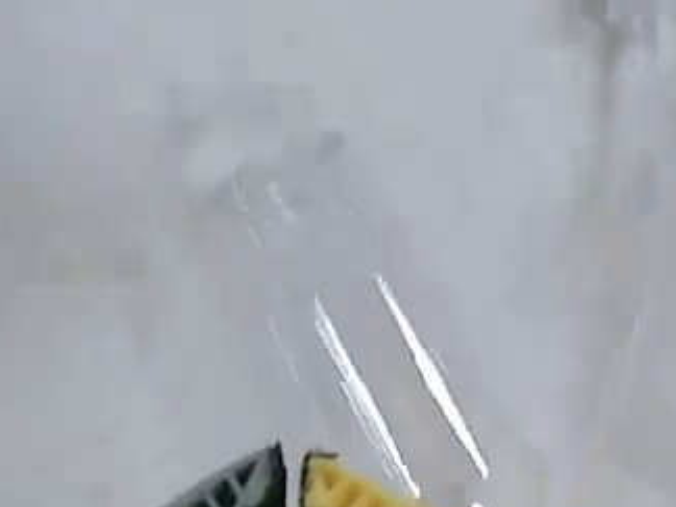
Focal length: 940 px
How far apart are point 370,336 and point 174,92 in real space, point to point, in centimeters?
8.1 centimetres.
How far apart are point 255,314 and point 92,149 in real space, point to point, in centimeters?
6.0 centimetres.
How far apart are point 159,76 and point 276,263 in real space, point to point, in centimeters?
5.8 centimetres.
